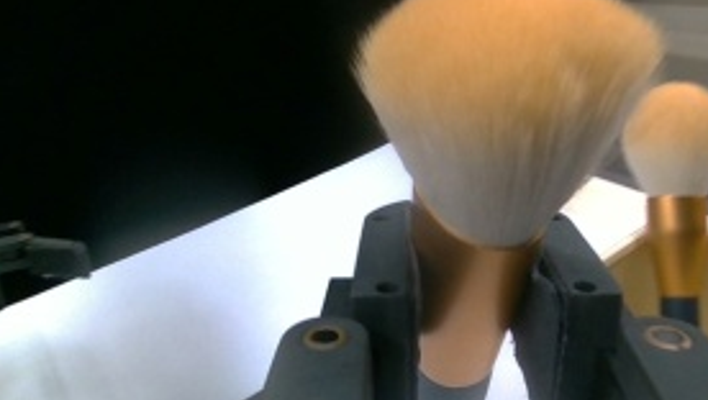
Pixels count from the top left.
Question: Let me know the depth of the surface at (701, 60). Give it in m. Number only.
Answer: 1.332

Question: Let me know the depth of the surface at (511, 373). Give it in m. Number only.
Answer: 0.333

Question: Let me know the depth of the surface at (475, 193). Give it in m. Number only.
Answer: 0.072

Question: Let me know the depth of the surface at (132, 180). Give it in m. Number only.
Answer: 1.240

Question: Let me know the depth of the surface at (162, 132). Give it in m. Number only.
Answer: 1.249

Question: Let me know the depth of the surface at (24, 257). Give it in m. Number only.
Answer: 0.381

